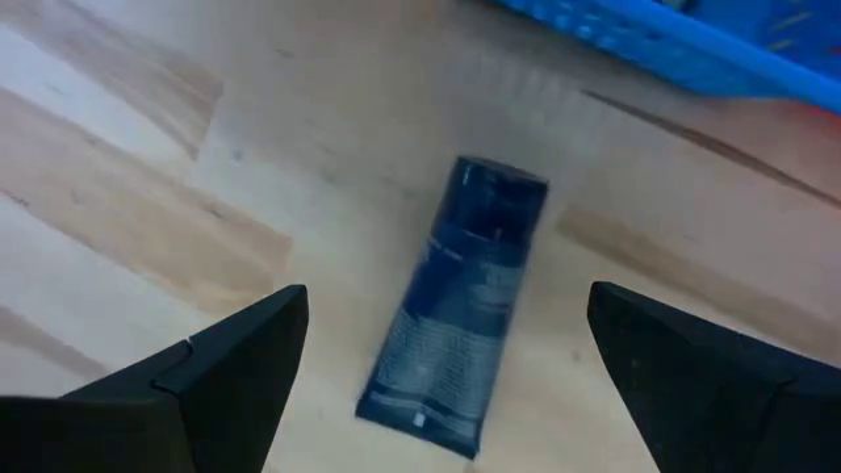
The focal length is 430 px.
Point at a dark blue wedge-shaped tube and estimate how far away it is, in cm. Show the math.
Position in the image: (457, 308)
Endpoints: (410, 282), (509, 320)
Apparent size = √((509 - 410)² + (320 - 282)²) = 106 px
Real size ≈ 3.3 cm
Depth = focal length · real size / apparent size = 430 · 3.3 / 106 = 13.4 cm
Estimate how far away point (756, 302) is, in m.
0.135
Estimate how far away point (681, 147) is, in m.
0.135
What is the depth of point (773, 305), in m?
0.134
